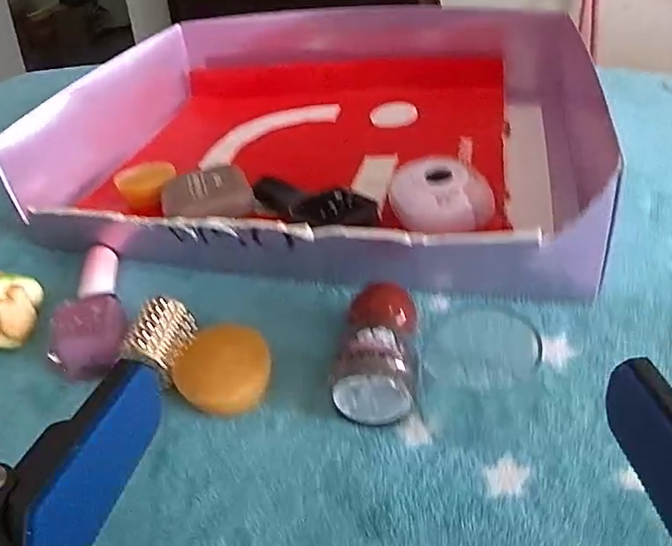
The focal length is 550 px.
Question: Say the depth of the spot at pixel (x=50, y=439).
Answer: Approx. 8.1 cm.

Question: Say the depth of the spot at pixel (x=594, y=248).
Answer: Approx. 19.2 cm.

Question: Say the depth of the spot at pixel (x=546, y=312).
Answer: Approx. 21.3 cm.

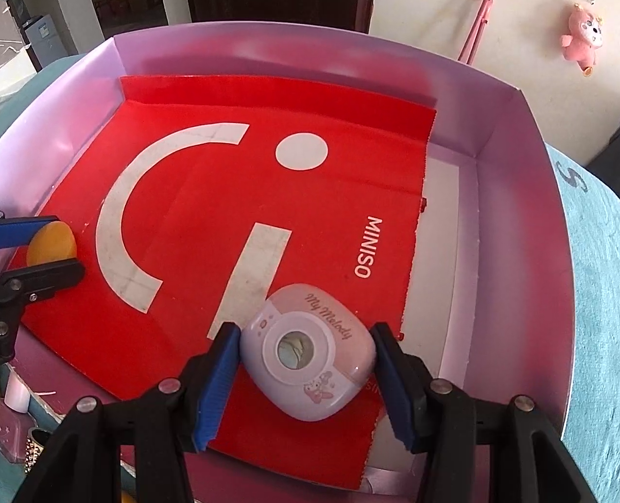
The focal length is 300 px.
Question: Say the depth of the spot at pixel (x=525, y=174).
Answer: Approx. 11.7 cm.

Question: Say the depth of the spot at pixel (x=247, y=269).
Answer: Approx. 14.5 cm.

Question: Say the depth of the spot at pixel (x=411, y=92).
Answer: Approx. 16.0 cm.

